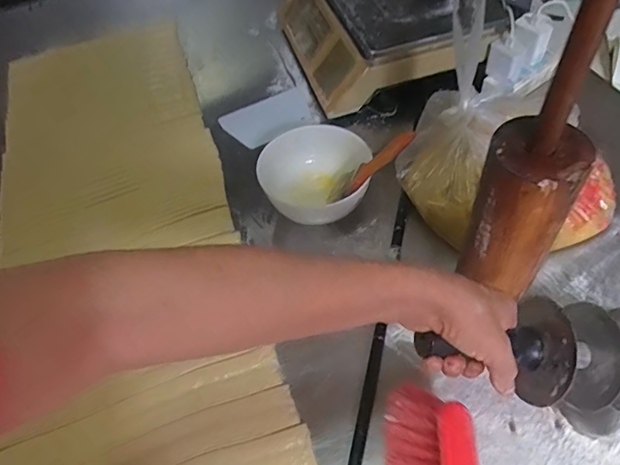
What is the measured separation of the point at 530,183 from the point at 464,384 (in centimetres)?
24.5

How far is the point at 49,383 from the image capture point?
0.776 ft

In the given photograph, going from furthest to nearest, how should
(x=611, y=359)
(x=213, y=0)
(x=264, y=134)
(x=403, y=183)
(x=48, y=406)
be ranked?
(x=213, y=0), (x=264, y=134), (x=403, y=183), (x=611, y=359), (x=48, y=406)

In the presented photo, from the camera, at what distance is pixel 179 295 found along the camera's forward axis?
0.26m

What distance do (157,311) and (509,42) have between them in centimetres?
71.4

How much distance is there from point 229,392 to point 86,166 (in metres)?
0.82

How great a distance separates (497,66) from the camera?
0.77m

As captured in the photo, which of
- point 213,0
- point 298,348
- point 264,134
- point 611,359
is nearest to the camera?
point 611,359

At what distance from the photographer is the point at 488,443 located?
18.90 inches

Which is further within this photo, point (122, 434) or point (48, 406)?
point (122, 434)

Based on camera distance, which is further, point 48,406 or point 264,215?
point 264,215

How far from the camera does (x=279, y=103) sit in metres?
0.85

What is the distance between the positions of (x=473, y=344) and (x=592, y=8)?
0.23 metres

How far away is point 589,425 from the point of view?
1.568 feet

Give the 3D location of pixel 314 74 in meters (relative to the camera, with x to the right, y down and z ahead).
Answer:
(0.008, -0.279, 0.850)

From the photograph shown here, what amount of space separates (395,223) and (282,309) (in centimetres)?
38.1

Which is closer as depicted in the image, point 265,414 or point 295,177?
point 265,414

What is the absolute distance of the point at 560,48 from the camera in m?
0.84

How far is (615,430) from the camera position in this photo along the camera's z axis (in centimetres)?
47.9

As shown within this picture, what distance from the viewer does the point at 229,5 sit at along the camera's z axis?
1282mm

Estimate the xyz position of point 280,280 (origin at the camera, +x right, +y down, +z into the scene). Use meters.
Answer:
(-0.018, 0.029, 0.285)

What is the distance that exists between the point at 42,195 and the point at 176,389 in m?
0.79

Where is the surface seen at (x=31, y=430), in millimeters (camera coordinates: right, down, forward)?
(-300, 213, 518)
